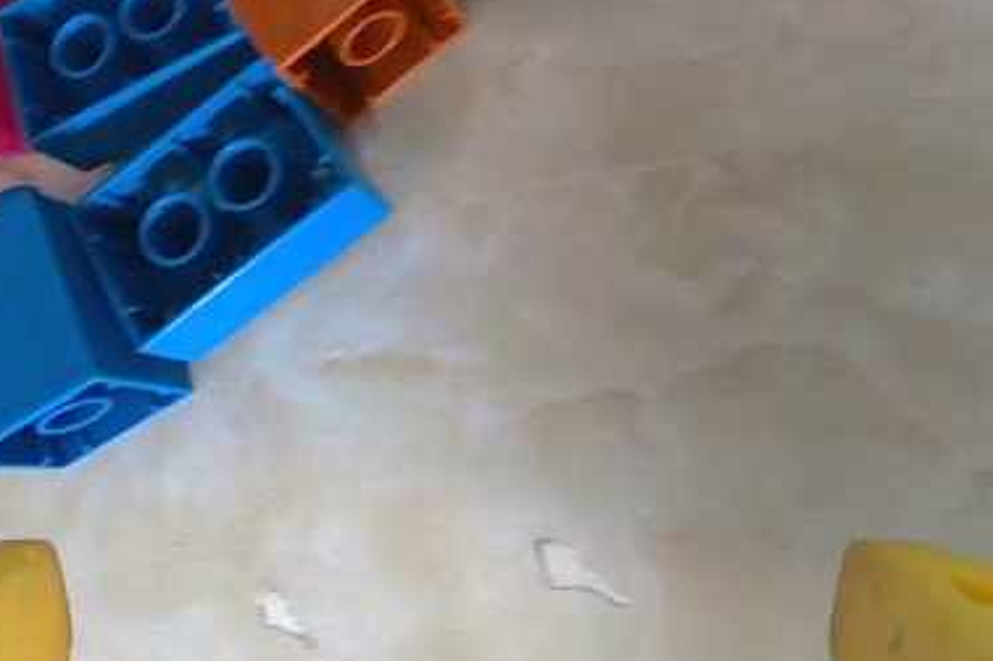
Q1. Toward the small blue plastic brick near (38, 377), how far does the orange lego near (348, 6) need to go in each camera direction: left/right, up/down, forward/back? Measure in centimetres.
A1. left: 5.2cm, then down: 6.2cm, then back: 0.1cm

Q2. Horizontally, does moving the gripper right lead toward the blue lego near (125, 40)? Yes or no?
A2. no

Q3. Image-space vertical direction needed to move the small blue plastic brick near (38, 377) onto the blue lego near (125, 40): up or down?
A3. up

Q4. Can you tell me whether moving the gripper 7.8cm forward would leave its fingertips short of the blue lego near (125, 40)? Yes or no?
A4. yes

